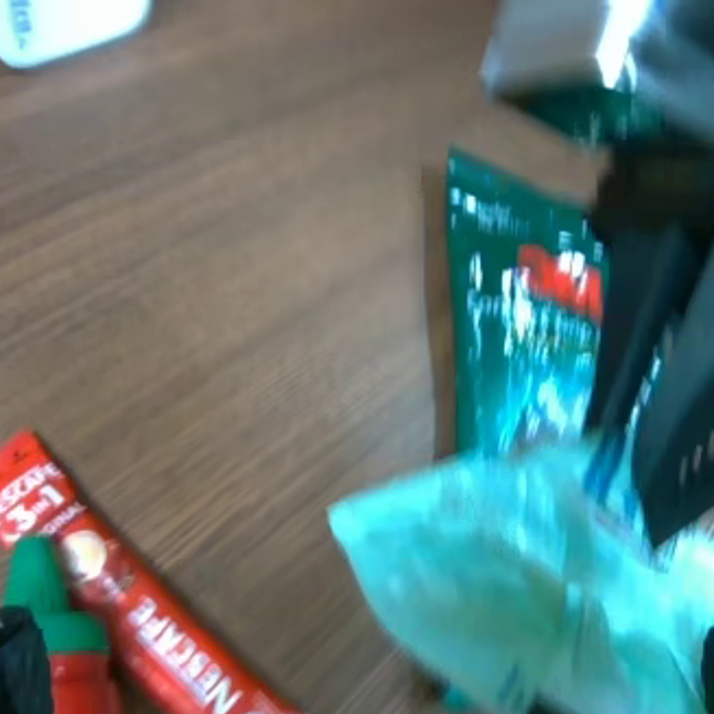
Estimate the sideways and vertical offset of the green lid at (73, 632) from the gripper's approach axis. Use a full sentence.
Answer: The alignment correction needed for the green lid at (73, 632) in the end effector's frame is 91 millimeters left and 80 millimeters down.
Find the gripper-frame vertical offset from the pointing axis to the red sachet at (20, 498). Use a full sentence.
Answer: The TCP, moving up or down in the end effector's frame to center on the red sachet at (20, 498), needs to go 65 millimeters down.
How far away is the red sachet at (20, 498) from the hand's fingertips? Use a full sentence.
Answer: The gap from the gripper tips to the red sachet at (20, 498) is around 191 millimeters.
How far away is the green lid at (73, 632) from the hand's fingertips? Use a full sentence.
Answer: The gap from the gripper tips to the green lid at (73, 632) is around 147 millimeters.
